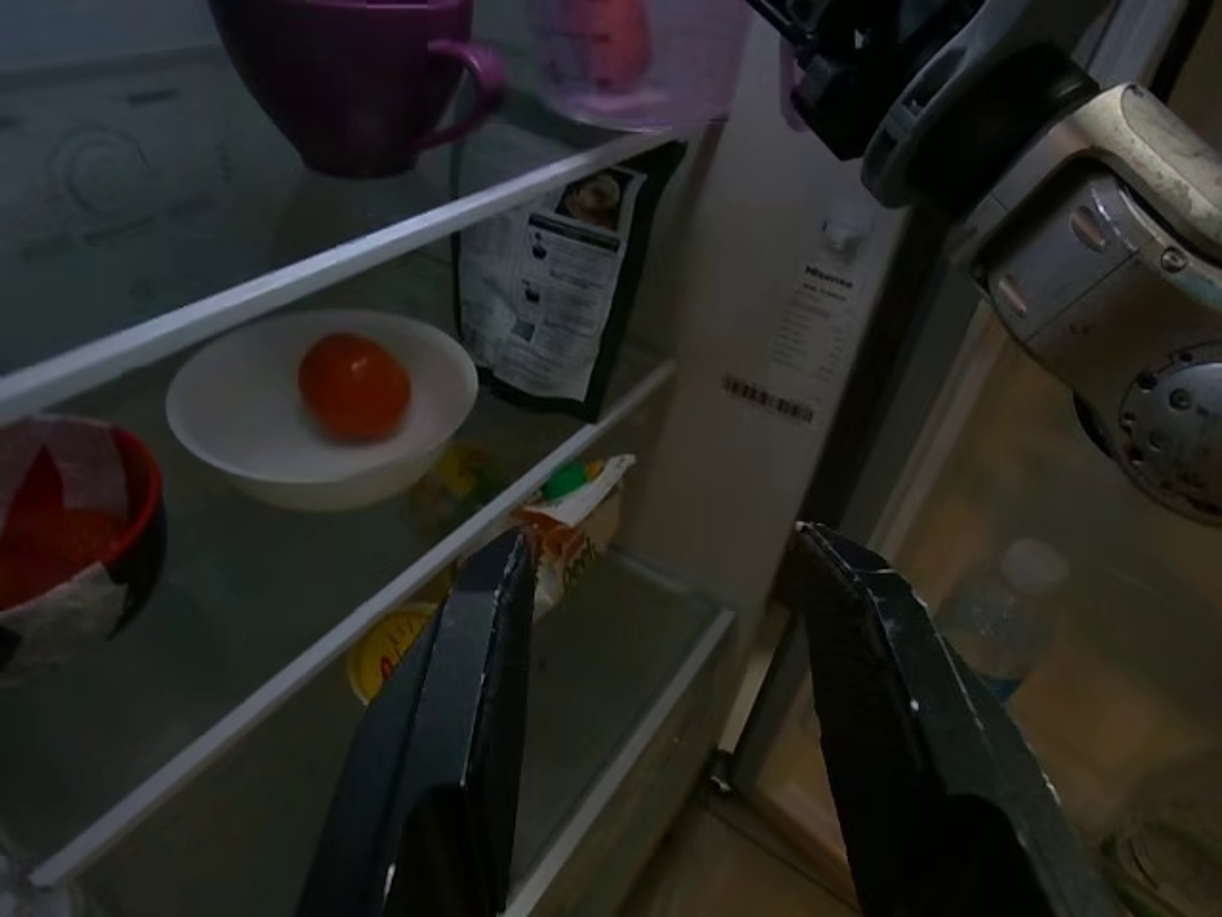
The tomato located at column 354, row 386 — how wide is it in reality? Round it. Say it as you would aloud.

Six centimetres

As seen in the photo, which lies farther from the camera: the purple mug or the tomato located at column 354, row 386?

The tomato

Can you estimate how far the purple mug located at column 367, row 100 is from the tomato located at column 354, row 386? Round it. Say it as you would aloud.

Seventeen centimetres

